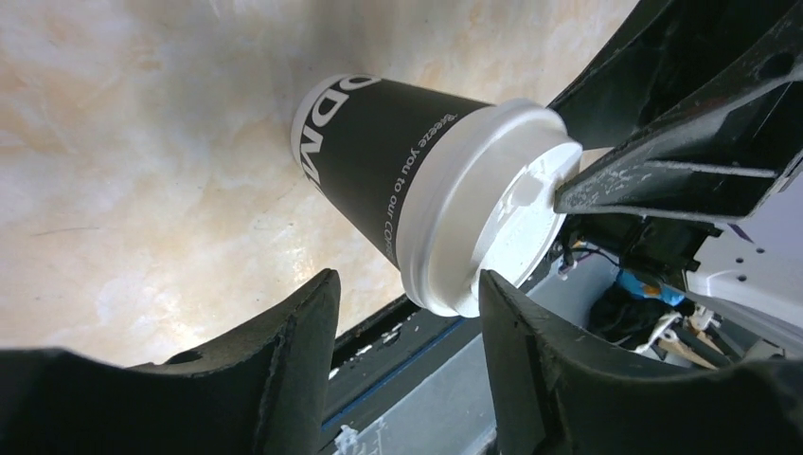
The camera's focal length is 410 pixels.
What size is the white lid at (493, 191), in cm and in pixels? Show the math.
Actual span ≈ 8.0 cm
Endpoints: (431, 310), (538, 106)
Span in pixels = √((538 − 431)² + (310 − 106)²) = 230 px
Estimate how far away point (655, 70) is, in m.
0.178
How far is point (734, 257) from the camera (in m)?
0.426
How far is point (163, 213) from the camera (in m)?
0.180
